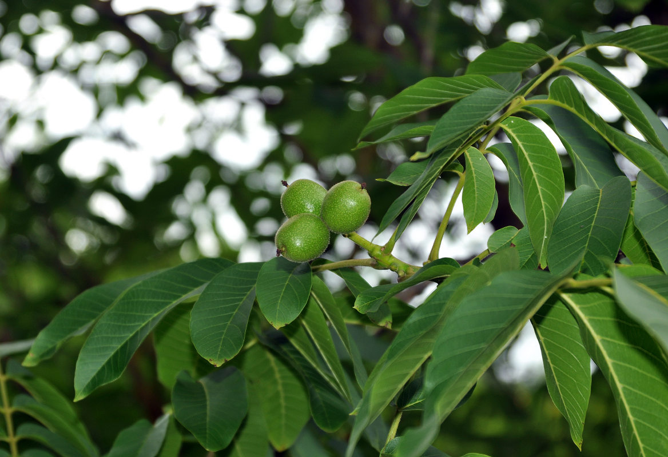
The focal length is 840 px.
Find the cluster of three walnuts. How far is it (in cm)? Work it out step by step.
Position in the image: (318, 216)
Edge pixels: (275, 243), (365, 187)
Apparent span = sqrt((365 - 275)^2 + (243 - 187)^2) = 106 px
Real span ≈ 8.0 cm
Depth = focal length * real span / apparent span = 840 * 8.0 / 106 = 63.4 cm
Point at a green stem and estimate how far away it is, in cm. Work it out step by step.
Position in the image: (445, 220)
Edge pixels: (429, 261), (464, 172)
Apparent span = sqrt((464 - 429)^2 + (261 - 172)^2) = 96 px
Real span ≈ 7.1 cm
Depth = focal length * real span / apparent span = 840 * 7.1 / 96 = 62.1 cm
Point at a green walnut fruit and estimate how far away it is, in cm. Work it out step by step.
Position in the image: (302, 238)
Edge pixels: (275, 247), (326, 228)
Apparent span = sqrt((326 - 275)^2 + (247 - 228)^2) = 54 px
Real span ≈ 4.1 cm
Depth = focal length * real span / apparent span = 840 * 4.1 / 54 = 63.8 cm
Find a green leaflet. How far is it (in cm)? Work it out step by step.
Position in the image: (137, 321)
Edge pixels: (74, 381), (222, 259)
Apparent span = sqrt((222 - 74)^2 + (381 - 259)^2) = 192 px
Real span ≈ 13.8 cm
Depth = focal length * real span / apparent span = 840 * 13.8 / 192 = 60.4 cm
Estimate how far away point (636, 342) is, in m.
0.51
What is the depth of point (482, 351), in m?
0.46
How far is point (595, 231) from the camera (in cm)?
54.9
